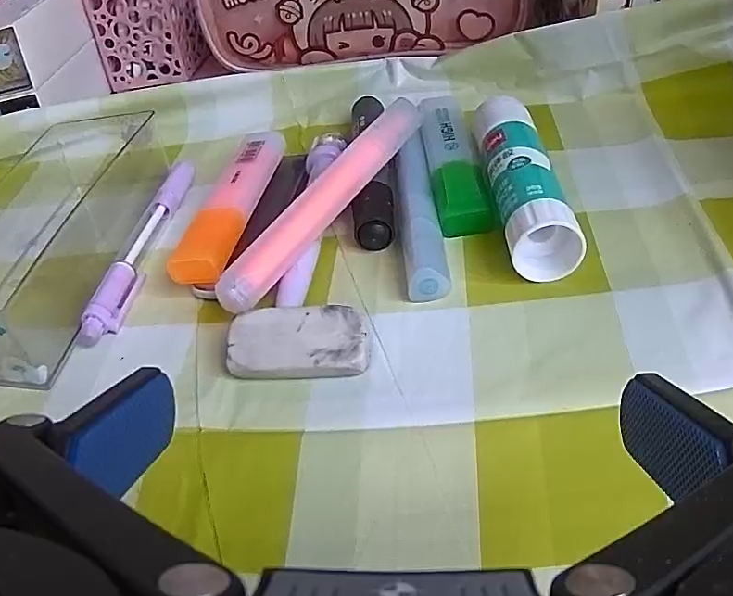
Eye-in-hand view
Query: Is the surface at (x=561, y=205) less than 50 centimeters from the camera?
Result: yes
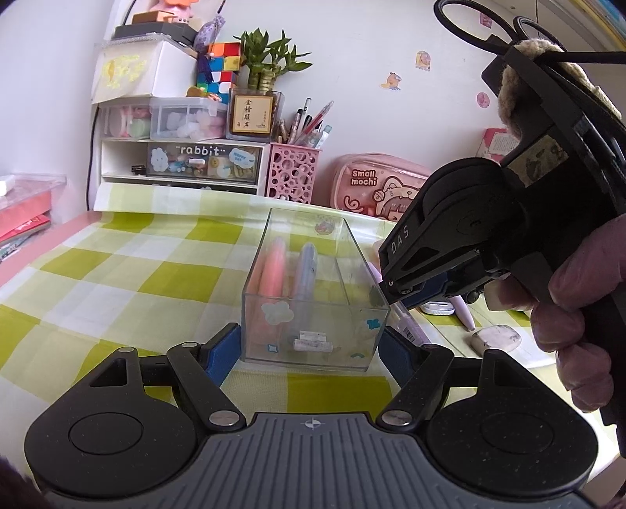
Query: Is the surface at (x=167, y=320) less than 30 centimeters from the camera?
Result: yes
